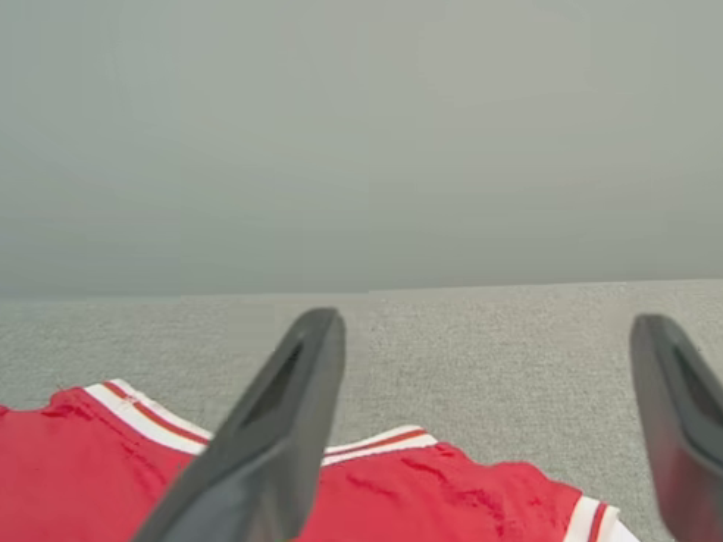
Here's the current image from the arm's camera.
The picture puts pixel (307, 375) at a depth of 10cm.
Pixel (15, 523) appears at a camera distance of 28cm.
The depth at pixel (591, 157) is 54cm.
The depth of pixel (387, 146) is 56cm.
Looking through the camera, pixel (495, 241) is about 59cm away.
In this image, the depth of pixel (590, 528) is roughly 26cm.
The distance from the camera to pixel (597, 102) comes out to 52cm.
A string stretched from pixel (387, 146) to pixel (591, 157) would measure 16cm.
